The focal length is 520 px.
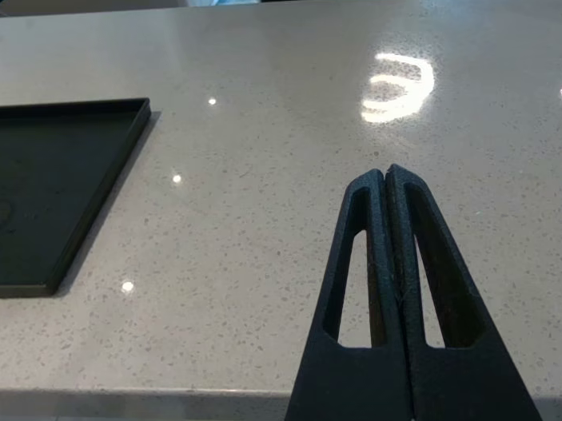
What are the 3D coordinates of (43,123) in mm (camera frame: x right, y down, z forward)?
(-243, -90, 562)

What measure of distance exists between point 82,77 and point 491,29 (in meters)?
0.489

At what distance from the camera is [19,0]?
2155 mm

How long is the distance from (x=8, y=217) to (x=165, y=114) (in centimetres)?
17.5

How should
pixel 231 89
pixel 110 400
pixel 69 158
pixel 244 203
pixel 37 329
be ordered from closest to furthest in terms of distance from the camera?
1. pixel 110 400
2. pixel 37 329
3. pixel 244 203
4. pixel 69 158
5. pixel 231 89

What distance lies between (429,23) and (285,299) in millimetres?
446

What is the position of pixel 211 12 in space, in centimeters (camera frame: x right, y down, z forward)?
(-9.8, -27.8, 73.9)

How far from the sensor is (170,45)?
0.676 m

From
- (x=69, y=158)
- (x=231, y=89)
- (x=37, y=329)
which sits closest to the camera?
(x=37, y=329)

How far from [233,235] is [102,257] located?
0.097 meters

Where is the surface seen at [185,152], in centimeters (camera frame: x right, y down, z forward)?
(-8.9, -5.3, 49.4)

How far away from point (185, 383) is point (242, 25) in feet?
1.685

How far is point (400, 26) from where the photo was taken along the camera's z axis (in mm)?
632

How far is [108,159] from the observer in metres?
0.497

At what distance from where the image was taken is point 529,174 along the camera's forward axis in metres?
0.401

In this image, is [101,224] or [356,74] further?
[356,74]

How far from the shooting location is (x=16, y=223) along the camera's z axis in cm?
44.9

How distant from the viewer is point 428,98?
50.4 cm

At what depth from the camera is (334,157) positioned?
0.455m

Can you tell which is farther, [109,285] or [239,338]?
[109,285]

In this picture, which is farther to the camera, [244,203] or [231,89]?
[231,89]

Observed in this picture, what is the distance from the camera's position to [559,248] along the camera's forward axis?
341 millimetres

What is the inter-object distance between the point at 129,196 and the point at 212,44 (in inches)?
11.30
